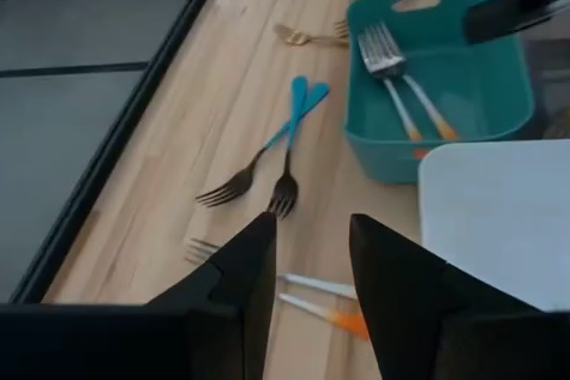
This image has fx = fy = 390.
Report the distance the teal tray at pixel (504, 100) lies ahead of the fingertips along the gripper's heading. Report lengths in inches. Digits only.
10
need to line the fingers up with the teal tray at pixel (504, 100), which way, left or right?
right
